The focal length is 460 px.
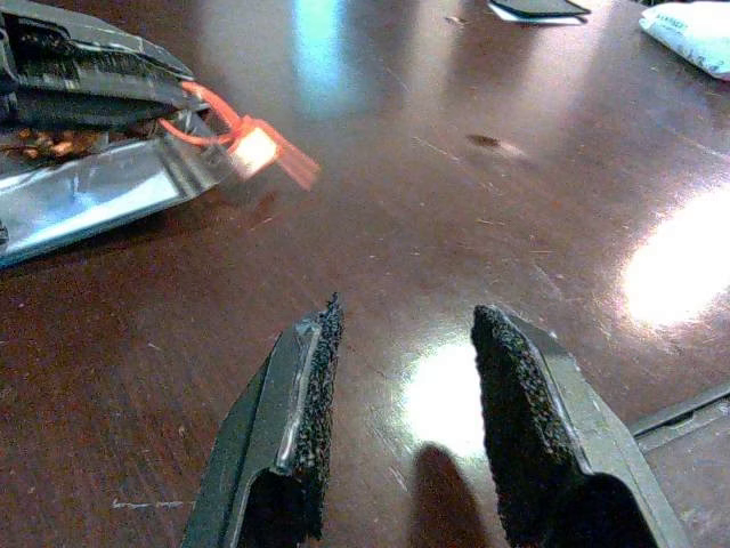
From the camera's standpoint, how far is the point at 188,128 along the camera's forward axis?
0.651 feet

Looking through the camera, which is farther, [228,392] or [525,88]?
[525,88]

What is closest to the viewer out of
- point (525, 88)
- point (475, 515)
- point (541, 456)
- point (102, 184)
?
point (541, 456)

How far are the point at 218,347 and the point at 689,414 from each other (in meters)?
0.134

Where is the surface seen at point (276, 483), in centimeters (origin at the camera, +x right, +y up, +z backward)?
(-1.3, -3.2, -6.7)

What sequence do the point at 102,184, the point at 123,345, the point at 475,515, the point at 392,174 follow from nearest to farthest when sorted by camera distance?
the point at 475,515, the point at 123,345, the point at 102,184, the point at 392,174

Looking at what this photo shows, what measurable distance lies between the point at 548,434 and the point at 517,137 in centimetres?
21.1

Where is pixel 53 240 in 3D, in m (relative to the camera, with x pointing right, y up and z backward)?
(-0.103, 0.008, -0.155)

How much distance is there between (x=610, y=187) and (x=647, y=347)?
0.100 metres

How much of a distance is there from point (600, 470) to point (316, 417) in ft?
0.142

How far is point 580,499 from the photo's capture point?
67mm

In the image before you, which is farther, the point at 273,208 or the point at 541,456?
the point at 273,208

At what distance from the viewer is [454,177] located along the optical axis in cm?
21.6

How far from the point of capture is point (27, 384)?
0.407 feet

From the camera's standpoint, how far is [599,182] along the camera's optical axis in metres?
0.221

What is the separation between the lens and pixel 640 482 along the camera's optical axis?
6.5cm

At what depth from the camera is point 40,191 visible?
0.541 ft

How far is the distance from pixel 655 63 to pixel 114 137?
388 mm

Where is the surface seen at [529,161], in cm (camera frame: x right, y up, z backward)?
(8.3, 5.2, -23.2)

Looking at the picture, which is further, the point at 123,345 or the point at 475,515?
the point at 123,345

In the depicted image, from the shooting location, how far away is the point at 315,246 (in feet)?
0.567

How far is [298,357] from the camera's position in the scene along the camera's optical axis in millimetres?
86

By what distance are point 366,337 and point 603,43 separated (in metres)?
0.379
